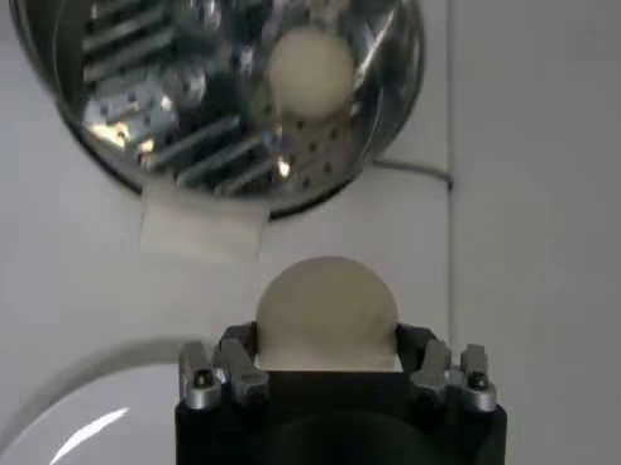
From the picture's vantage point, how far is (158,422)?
42.9 centimetres

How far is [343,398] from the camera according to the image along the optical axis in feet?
0.487

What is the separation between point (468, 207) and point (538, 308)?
0.589ft

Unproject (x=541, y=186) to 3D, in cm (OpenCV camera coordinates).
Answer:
(36.6, -7.3, 65.4)

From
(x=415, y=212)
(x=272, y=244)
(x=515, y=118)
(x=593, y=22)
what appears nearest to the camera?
(x=272, y=244)

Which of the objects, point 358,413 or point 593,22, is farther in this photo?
point 593,22

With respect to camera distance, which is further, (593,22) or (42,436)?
(593,22)

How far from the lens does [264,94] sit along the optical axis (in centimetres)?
38.3

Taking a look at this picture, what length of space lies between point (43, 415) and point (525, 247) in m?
0.642

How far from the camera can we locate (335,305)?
0.224m

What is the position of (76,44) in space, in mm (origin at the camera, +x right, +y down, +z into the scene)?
(-197, -158, 345)

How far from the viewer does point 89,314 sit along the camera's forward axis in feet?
1.441

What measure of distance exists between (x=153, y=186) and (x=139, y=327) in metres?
0.189

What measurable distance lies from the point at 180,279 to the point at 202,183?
0.163m

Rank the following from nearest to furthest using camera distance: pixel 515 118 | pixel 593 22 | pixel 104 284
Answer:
pixel 104 284 → pixel 515 118 → pixel 593 22

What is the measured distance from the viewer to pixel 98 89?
347 mm

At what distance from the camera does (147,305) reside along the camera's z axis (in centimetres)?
45.8

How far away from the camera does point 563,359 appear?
59.8 centimetres

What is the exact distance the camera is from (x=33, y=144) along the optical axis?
0.460 metres

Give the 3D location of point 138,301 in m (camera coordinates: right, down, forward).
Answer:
(-0.191, 0.076, 0.456)

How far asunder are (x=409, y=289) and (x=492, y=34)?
0.464 m

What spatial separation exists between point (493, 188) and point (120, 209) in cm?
52.0

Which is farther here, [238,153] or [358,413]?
[238,153]
